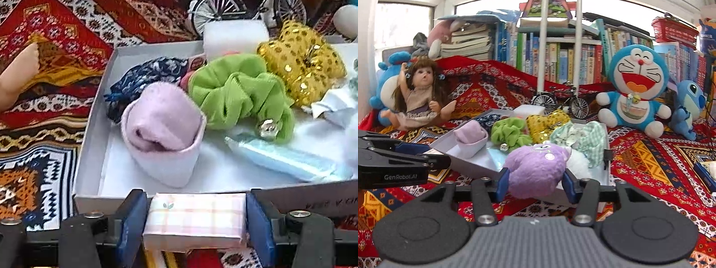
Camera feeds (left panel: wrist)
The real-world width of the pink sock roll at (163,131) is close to 2 in.
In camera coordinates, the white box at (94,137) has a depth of 10 in.
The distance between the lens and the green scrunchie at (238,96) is 10 in.
